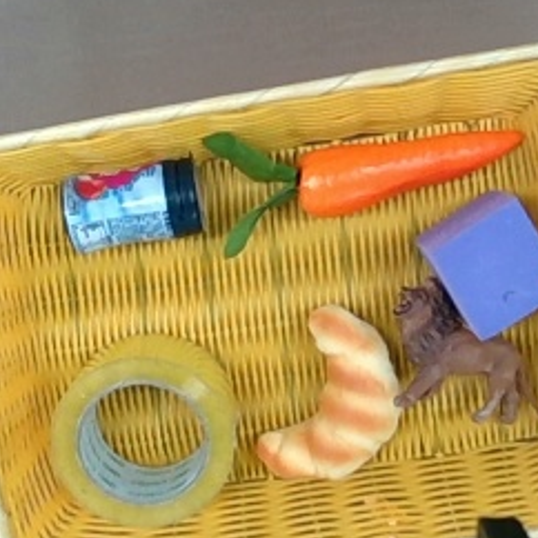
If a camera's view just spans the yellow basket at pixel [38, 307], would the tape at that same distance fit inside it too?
Yes
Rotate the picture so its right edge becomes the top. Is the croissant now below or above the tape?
Above
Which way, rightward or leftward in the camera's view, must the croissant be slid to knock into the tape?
Leftward
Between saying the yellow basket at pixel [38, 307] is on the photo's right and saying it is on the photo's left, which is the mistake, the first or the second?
The first
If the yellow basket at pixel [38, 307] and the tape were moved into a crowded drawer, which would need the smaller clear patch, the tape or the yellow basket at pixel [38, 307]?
The tape
